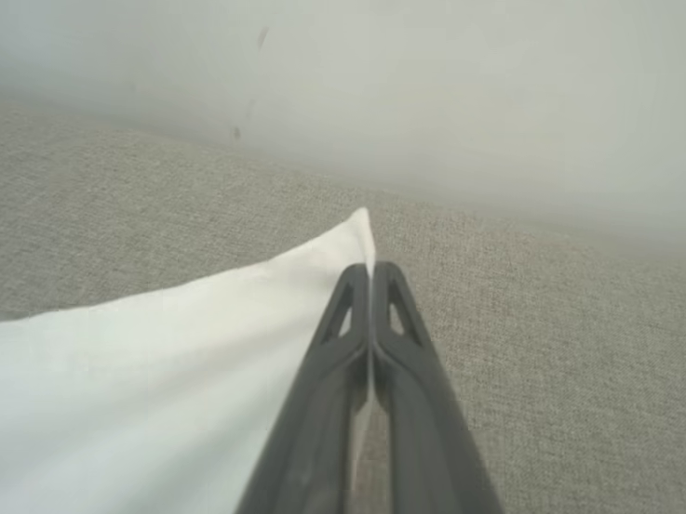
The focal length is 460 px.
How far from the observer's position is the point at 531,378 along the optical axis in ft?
0.494

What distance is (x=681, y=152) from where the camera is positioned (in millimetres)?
296

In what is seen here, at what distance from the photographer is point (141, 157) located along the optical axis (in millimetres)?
228

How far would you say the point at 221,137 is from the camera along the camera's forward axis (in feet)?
1.330

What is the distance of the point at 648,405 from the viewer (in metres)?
0.145

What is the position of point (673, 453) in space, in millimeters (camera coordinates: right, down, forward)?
(105, 63, 133)

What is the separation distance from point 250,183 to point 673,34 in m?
0.262

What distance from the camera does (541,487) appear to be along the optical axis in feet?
0.408

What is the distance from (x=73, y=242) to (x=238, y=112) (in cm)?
23.4

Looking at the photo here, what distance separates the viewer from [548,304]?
17.7 cm

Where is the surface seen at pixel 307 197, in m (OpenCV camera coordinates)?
(-0.016, -0.028, 0.218)

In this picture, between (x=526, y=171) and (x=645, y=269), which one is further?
(x=526, y=171)

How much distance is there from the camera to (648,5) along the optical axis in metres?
0.248

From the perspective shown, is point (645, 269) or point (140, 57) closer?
point (645, 269)

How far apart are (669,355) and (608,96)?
0.200 m

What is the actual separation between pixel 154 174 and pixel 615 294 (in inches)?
8.41

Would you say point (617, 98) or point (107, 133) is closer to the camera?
point (107, 133)
